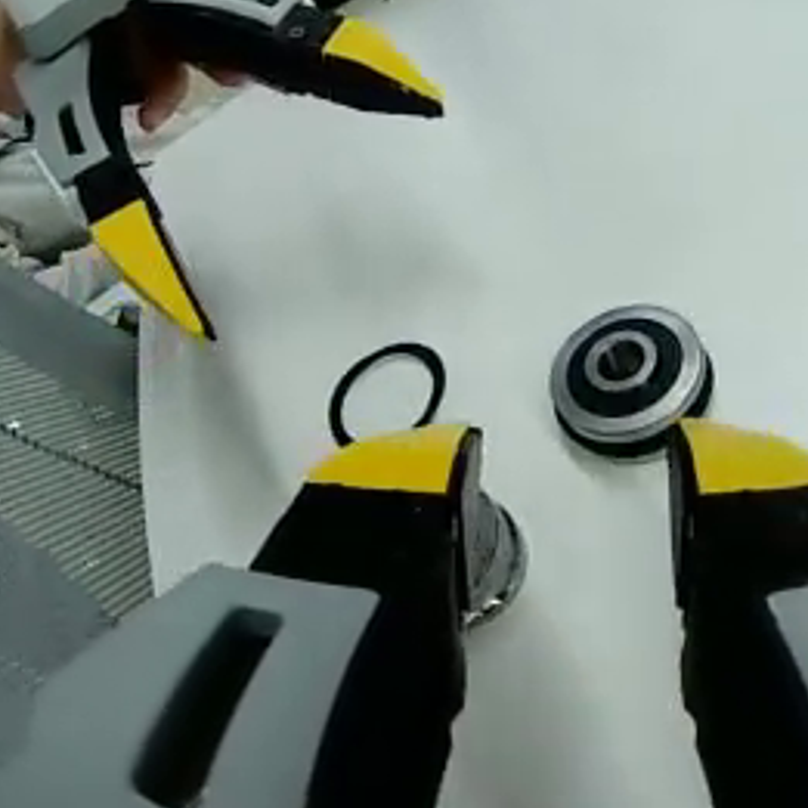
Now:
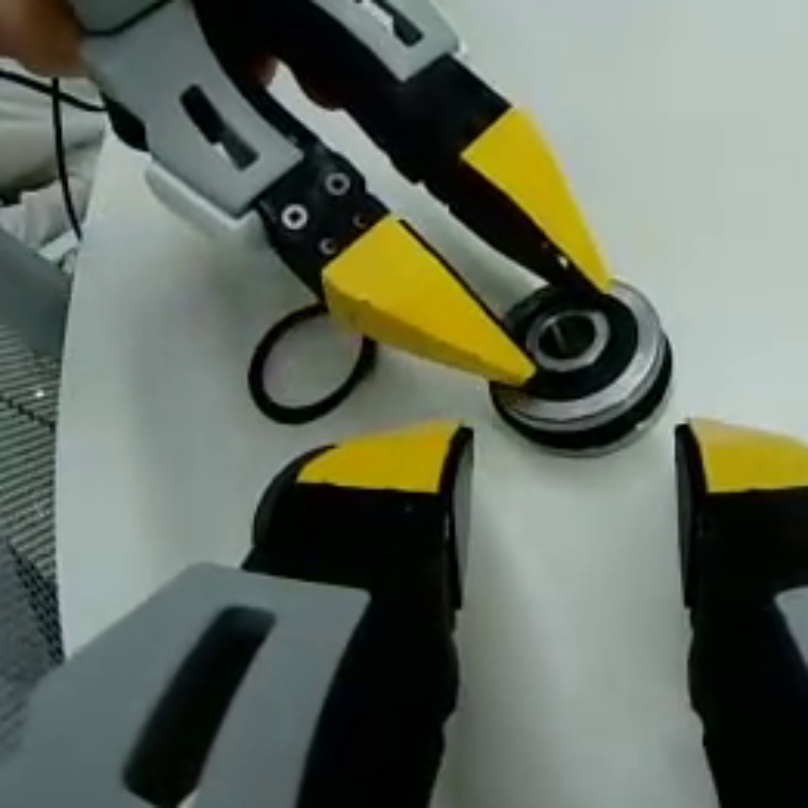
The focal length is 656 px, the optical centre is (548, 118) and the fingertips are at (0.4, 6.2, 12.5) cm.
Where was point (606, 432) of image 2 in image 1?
[655, 442]
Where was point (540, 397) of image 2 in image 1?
[596, 414]
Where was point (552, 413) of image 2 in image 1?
[607, 427]
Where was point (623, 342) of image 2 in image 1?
[670, 361]
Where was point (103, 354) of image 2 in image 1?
[183, 402]
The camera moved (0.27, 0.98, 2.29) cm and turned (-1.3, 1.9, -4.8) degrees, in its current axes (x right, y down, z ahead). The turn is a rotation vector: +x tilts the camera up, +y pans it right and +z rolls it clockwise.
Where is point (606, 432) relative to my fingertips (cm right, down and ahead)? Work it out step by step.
In image 1: (655, 442)
Lens distortion: too large to triangulate
Estimated depth ≈ 13.3 cm
Right of the camera ≈ 1.3 cm
Down from the camera ≈ 6.9 cm
From the fingertips = (right, down, depth) − fingertips = (1.3, 6.9, 13.3) − (0.4, 6.2, 12.5) = (0.9, 0.7, 0.8) cm
Between the fingers? maybe
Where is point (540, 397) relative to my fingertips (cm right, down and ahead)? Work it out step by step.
In image 1: (596, 414)
Lens distortion: too large to triangulate
Estimated depth ≈ 13.5 cm
Right of the camera ≈ -0.2 cm
Down from the camera ≈ 6.1 cm
From the fingertips = (right, down, depth) − fingertips = (-0.2, 6.1, 13.5) − (0.4, 6.2, 12.5) = (-0.6, -0.1, 1.0) cm
Between the fingers? maybe
